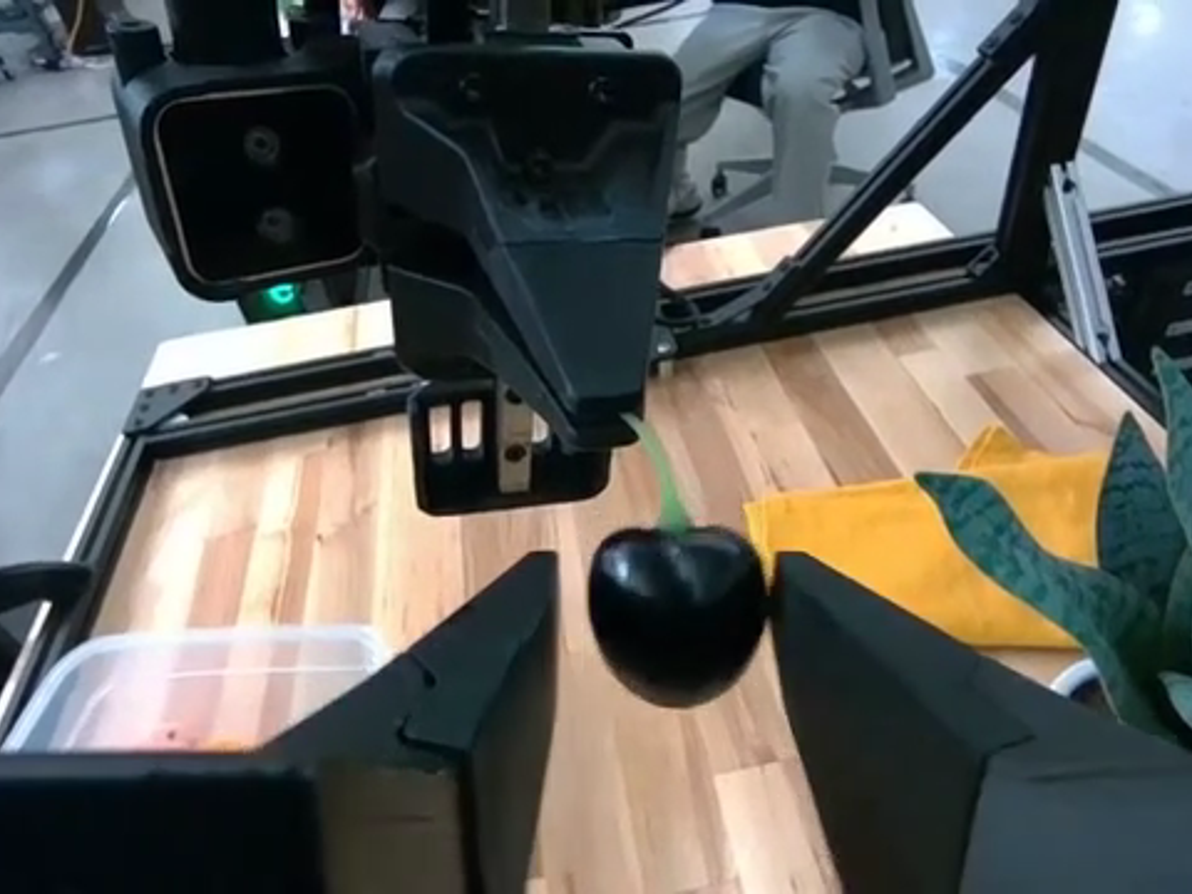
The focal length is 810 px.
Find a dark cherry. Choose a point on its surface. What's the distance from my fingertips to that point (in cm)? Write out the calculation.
Where the fingertips would meet: pixel (680, 594), depth: about 11.0 cm
Dark cherry: pixel (676, 579), depth: about 9.3 cm
Forward = object depth - fingertip depth = 9.3 - 11.0 = -1.7 cm
Right of the fingertips: about -0.2 cm
Down from the fingertips: about -0.4 cm
Total distance = sqrt(forward^2 + right^2 + down^2) = sqrt((-1.7)^2 + (-0.2)^2 + (-0.4)^2) = 1.8 cm
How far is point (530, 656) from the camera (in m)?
0.080
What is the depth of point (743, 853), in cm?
37.1
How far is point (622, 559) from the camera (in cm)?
9.6
